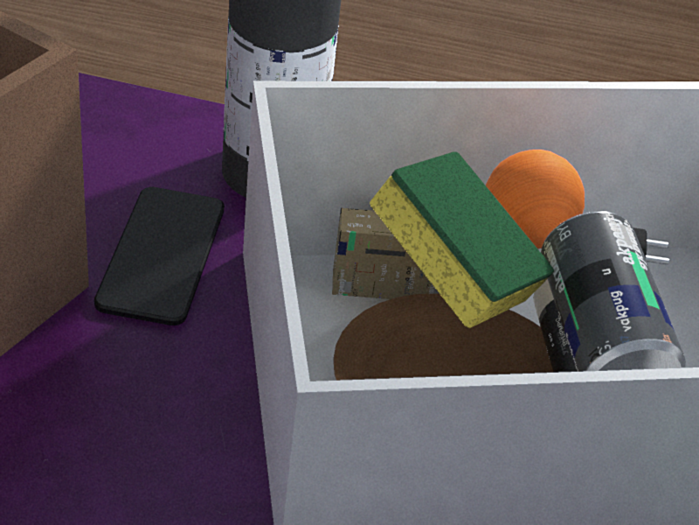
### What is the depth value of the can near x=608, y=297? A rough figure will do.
82 centimeters

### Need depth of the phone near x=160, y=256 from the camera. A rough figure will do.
104 centimeters

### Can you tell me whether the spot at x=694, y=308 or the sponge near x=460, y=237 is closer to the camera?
the sponge near x=460, y=237

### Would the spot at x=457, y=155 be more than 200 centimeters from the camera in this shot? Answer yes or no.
no

